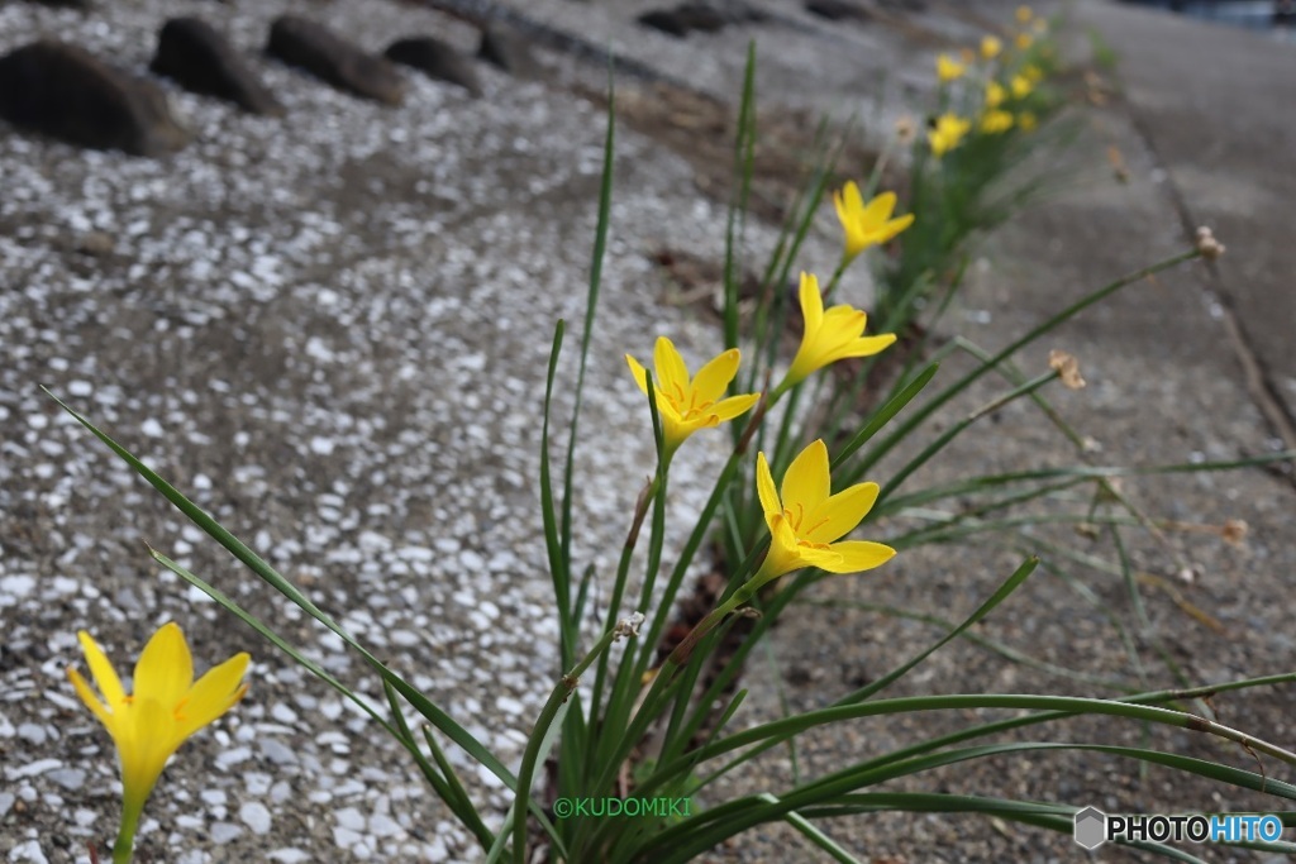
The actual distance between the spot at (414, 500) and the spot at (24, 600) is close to 0.221 metres.
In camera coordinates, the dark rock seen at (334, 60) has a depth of 1.470 metres.
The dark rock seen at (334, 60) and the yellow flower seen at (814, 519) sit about 1.030 metres from each other.
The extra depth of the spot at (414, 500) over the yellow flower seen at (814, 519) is 0.364 metres.
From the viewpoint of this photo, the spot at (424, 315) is 1.112 metres away.
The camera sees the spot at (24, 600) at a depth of 0.750 metres.
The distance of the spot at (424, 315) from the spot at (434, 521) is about 0.243 metres.
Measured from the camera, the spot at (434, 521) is 0.902 metres away.
